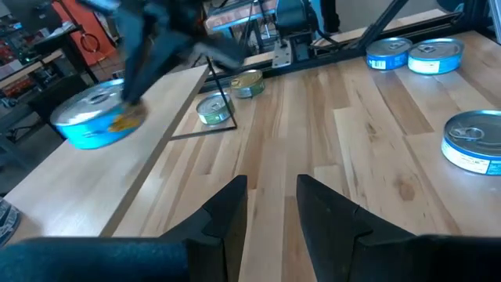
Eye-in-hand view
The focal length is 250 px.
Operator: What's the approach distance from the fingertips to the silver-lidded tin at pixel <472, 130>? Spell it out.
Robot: two hundred one millimetres
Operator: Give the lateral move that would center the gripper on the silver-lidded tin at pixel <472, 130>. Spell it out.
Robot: right: two hundred sixty-one millimetres
